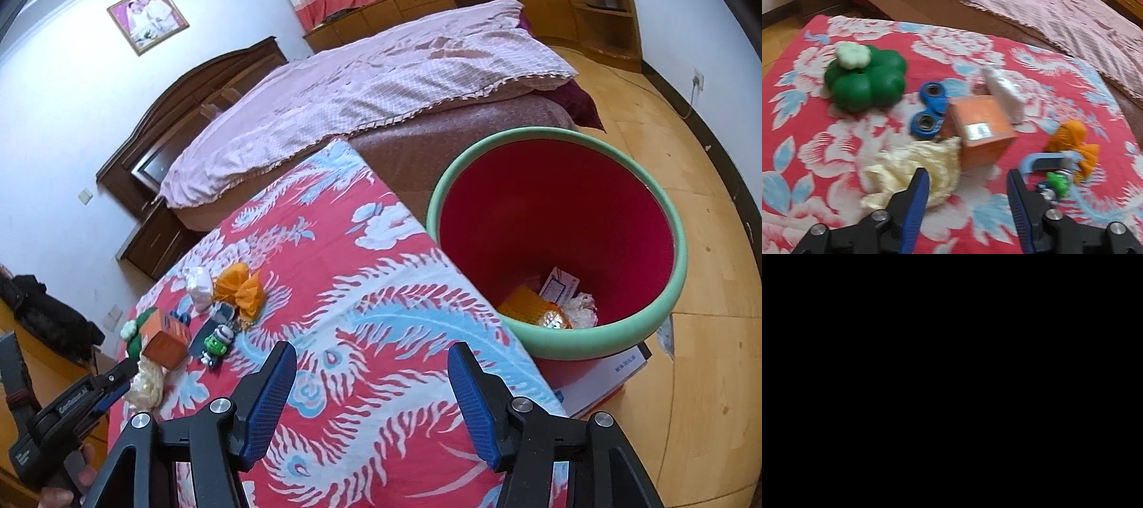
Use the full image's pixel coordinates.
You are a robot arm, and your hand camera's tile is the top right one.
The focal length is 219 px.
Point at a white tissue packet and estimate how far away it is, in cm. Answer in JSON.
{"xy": [1003, 93], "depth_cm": 22.9}
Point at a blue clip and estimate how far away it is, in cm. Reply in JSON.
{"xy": [1048, 162], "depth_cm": 19.7}
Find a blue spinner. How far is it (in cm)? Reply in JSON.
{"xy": [931, 110], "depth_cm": 21.3}
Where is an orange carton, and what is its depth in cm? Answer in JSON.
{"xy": [982, 131], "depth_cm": 15.6}
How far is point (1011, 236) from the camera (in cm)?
15.9
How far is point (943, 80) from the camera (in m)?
0.255
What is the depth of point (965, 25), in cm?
79.2
